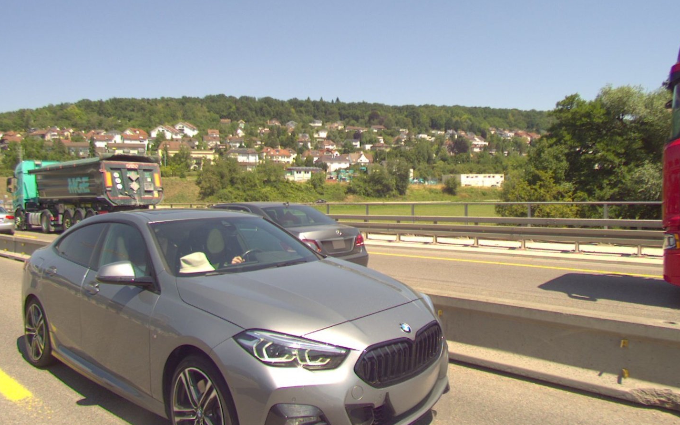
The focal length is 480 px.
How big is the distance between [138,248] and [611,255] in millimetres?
10410

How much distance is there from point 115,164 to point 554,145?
42764 mm

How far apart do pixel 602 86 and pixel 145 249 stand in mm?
53646

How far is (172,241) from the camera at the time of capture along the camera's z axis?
5.66m

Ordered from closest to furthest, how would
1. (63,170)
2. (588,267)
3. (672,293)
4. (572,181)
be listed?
(672,293)
(588,267)
(63,170)
(572,181)

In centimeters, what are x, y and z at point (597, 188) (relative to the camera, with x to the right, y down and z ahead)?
(2420, -220, 4492)

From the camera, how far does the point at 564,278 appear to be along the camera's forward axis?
28.8 feet

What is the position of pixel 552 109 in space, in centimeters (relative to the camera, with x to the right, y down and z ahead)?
(2274, -1075, 5091)

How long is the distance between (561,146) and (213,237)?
47037 mm

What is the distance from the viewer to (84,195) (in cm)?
1967

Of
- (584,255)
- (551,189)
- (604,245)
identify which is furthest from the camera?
(551,189)

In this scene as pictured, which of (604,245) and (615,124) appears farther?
(615,124)

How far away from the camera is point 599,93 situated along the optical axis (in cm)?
4893

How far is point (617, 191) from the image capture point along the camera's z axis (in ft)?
144

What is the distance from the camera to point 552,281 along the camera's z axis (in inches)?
334

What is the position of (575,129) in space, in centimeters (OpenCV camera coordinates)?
(2380, -821, 4801)

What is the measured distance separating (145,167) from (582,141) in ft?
135

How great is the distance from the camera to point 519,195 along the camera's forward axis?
4848 cm

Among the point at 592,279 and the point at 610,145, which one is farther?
the point at 610,145

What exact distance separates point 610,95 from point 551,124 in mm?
5971

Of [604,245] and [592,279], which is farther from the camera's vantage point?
[604,245]

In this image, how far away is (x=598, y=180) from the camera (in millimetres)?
45303

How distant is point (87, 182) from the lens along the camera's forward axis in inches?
769
